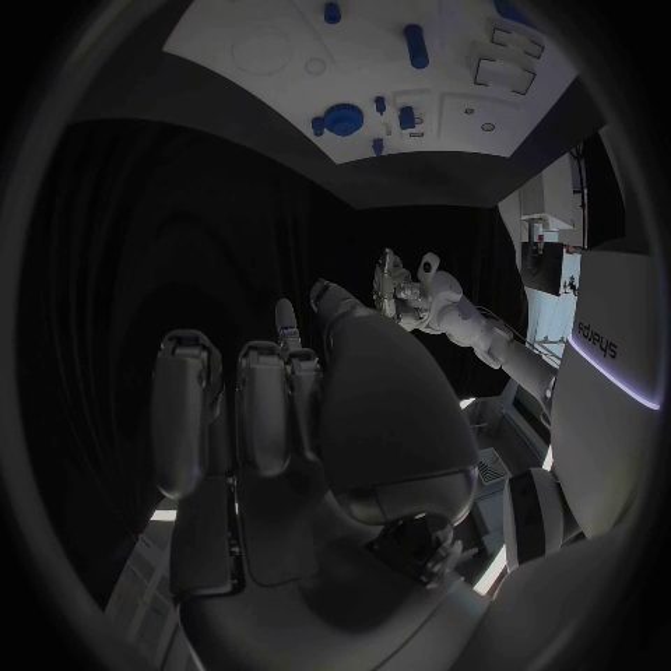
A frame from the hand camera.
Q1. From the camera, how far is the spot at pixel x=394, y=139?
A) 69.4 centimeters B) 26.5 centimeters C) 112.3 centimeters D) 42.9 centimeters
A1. B

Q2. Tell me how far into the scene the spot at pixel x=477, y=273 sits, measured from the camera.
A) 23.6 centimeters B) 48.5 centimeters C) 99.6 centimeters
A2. C

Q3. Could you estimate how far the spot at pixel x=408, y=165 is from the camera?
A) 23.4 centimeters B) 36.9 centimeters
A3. B

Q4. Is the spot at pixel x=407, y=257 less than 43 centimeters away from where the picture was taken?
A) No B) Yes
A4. A

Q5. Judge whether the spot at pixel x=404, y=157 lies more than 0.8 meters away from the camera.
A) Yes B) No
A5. B

